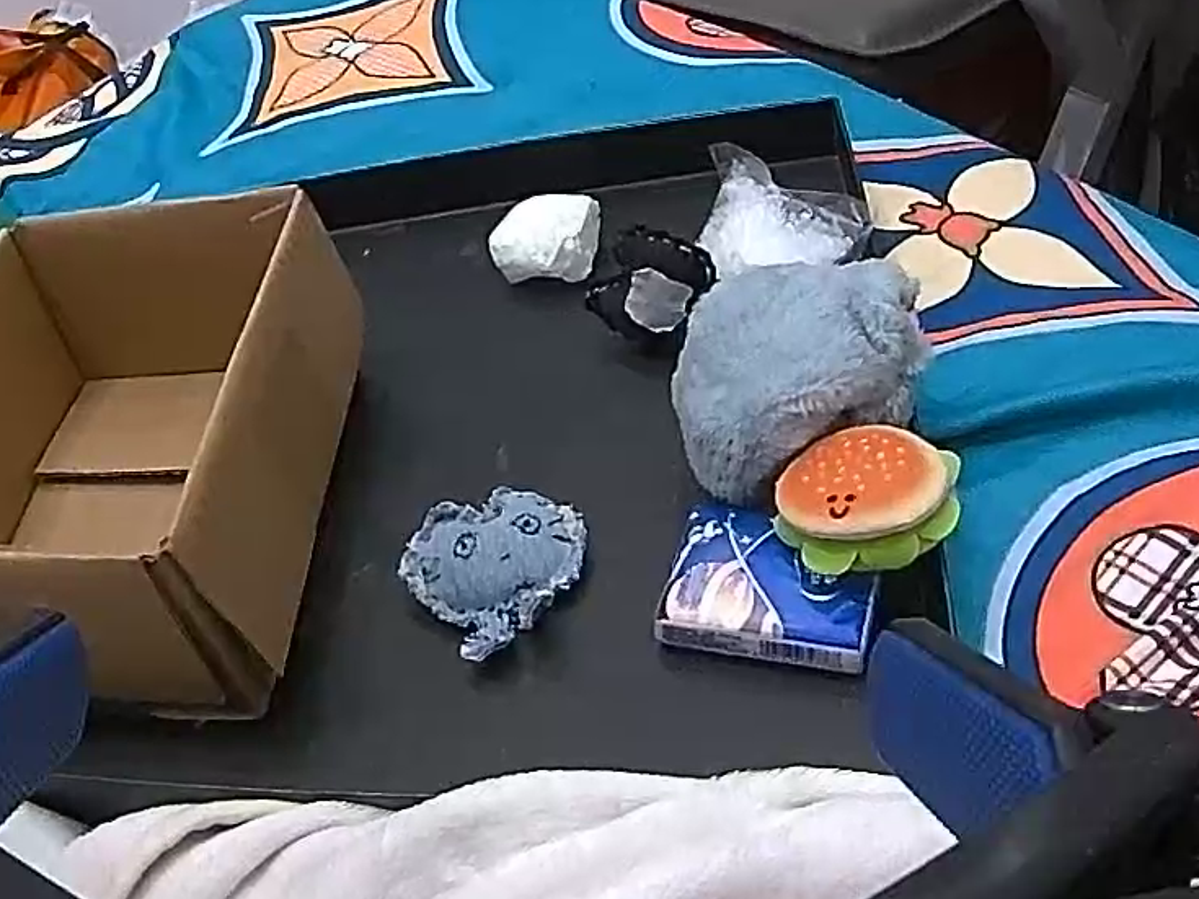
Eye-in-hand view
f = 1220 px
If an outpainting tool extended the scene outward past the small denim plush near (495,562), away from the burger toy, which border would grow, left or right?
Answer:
left
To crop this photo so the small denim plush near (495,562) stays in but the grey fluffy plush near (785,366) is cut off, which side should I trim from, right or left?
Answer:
right
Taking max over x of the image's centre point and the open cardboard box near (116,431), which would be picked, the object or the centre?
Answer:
the centre
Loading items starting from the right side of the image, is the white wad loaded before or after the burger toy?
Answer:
after
